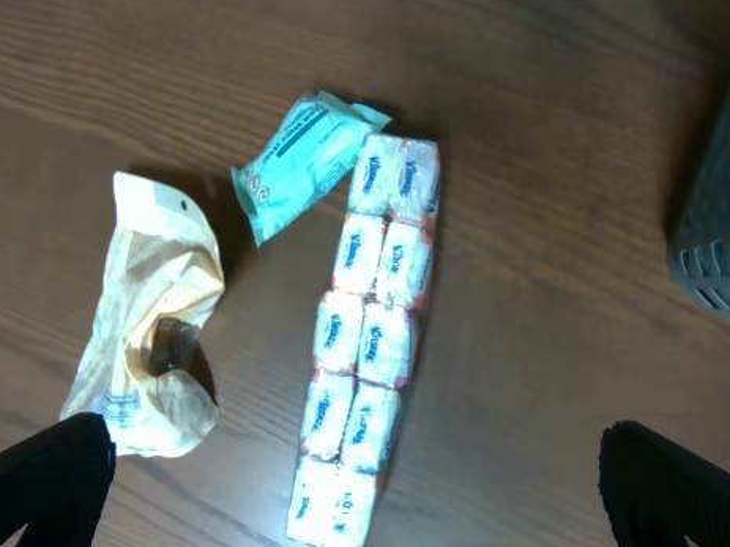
The real-world length of the teal packet comes to approximately 0.113 meters.
From the image, the width of the teal packet is estimated at 0.057 meters.
The teal packet appears at a camera distance of 0.371 meters.
